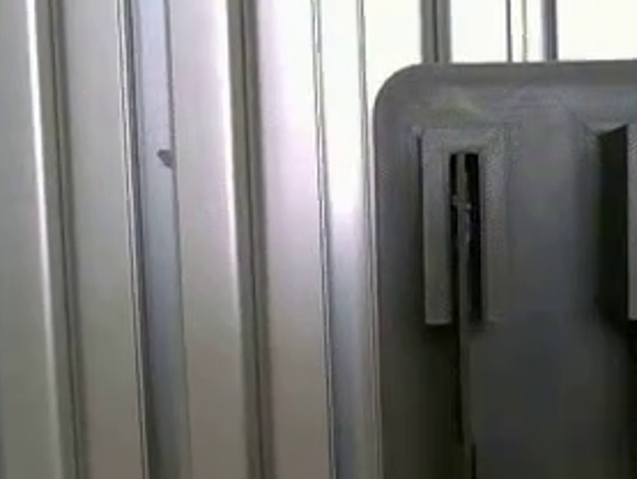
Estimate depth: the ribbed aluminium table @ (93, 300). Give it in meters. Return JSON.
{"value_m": 0.199}
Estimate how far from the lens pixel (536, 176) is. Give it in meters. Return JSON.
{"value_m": 0.179}
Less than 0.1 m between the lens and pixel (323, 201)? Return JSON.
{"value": false}
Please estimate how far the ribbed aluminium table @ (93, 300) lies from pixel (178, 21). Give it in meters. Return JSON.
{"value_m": 0.062}
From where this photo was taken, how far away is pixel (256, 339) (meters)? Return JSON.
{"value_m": 0.197}
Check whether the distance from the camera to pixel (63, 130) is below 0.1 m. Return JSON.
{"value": false}
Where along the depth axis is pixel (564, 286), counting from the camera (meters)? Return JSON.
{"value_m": 0.179}
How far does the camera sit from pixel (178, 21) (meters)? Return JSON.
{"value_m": 0.197}
